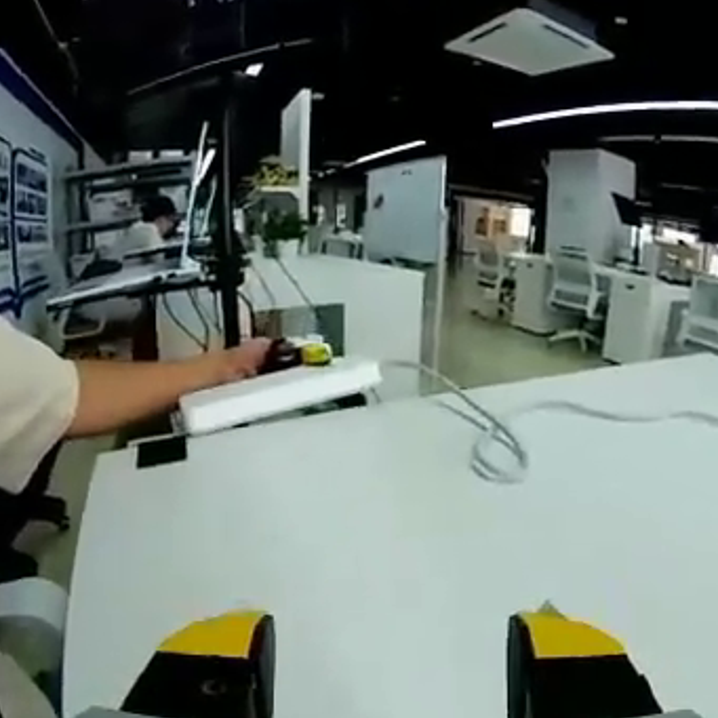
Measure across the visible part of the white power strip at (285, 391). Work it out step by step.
Physical size ≈ 21.8 cm
Edges: (184, 418), (378, 367)
Size in the image = sqrt((378 - 184)^2 + (418 - 367)^2) = 201 px
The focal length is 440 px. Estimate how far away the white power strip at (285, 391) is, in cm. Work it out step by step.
Depth = focal length * physical size / size in the image = 440 * 21.8 / 201 = 47.7 cm
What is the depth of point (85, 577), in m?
0.225
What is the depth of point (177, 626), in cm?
20.5
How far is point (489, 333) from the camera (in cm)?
415.1
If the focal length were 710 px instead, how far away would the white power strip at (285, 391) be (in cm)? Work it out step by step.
Depth = focal length * physical size / size in the image = 710 * 21.8 / 201 = 77.0 cm
